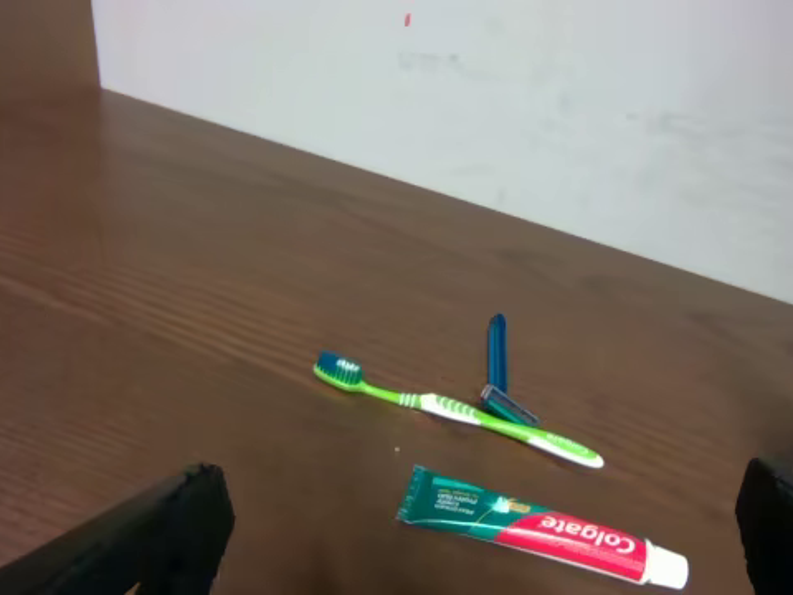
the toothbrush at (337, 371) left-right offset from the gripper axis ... 8.1 centimetres left.
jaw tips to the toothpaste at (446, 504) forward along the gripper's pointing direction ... 12.5 centimetres.
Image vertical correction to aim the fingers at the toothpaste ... Down.
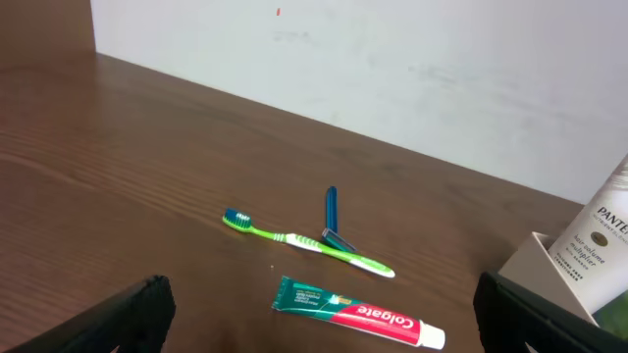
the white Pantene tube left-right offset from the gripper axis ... 21.3 centimetres right.
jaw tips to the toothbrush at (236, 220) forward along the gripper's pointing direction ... 20.5 centimetres.
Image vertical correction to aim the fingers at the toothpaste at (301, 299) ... Down.
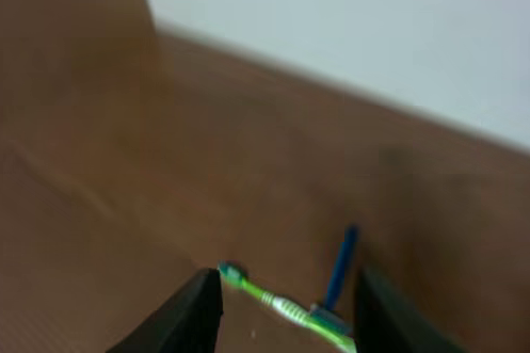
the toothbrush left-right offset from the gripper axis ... 0.9 centimetres right.
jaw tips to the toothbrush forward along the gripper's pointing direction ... 17.3 centimetres.
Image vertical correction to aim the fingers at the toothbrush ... Down.
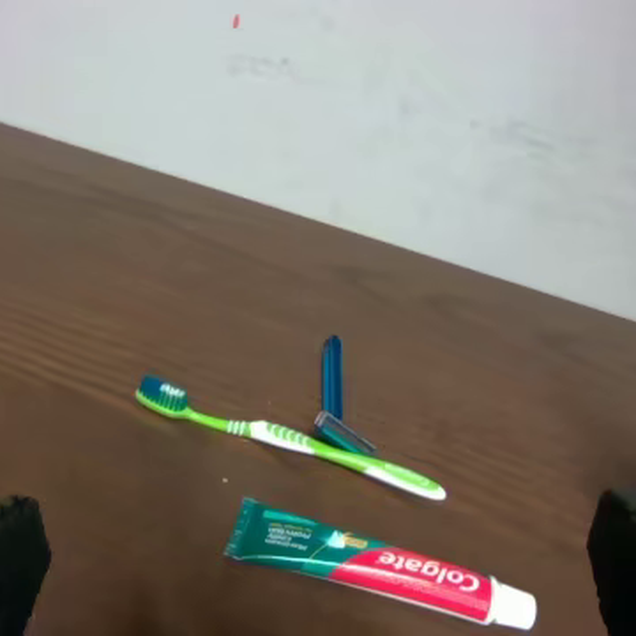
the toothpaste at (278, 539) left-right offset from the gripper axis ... 1.2 centimetres left.
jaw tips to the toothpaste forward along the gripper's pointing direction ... 12.5 centimetres.
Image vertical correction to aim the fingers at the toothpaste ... Down.
